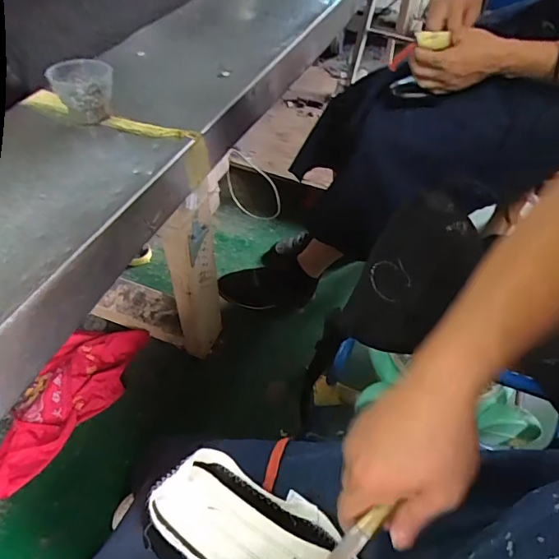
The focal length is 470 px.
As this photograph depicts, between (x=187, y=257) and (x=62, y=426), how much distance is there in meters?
0.49

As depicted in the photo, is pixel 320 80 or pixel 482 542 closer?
pixel 482 542

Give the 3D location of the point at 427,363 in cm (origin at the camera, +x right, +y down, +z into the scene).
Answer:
(9.9, 5.6, 31.1)

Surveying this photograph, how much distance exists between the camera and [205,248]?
35.69 inches

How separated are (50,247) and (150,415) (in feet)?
2.51

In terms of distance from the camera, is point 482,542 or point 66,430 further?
point 66,430

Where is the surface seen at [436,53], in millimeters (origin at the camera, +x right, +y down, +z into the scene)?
(255, -367, 755)

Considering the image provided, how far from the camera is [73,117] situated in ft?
1.68

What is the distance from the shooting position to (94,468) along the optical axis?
3.181ft

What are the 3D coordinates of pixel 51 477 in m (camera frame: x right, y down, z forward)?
(-0.458, 0.397, 0.934)

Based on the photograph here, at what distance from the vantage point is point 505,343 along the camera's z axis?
30.2cm

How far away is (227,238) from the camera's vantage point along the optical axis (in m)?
1.42

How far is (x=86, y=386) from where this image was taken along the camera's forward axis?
1.04 meters

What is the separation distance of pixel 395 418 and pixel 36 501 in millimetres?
879

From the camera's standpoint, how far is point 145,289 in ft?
3.77

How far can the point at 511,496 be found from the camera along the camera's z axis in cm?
36.5

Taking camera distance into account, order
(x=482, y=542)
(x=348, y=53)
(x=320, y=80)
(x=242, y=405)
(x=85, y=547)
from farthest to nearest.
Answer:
(x=348, y=53) > (x=320, y=80) > (x=242, y=405) > (x=85, y=547) > (x=482, y=542)

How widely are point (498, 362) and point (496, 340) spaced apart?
14mm

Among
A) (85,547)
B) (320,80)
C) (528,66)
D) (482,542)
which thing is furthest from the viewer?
(320,80)

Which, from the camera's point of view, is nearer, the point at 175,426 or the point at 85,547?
the point at 85,547

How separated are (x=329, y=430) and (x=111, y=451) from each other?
1.555 feet

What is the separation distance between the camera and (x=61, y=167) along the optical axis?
0.47 meters

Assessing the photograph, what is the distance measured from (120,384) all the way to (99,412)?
0.07 metres
